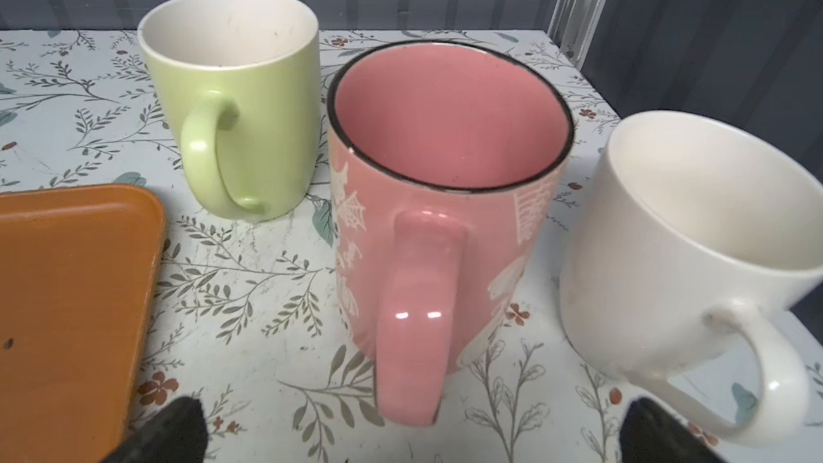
Operator: Are the gripper and the pink mug at [442, 200] aligned to within 13 mm? (Y/N)
Robot: N
